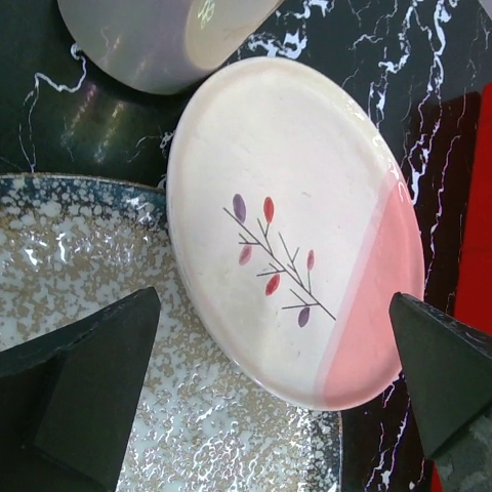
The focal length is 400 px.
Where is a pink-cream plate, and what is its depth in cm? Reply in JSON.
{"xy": [296, 238], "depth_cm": 22.7}
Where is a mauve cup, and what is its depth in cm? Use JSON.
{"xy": [158, 46], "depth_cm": 16.8}
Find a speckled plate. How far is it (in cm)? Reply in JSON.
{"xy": [50, 248], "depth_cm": 16.8}
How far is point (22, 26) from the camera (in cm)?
18.1
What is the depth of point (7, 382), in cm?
6.6
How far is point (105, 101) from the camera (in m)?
0.199
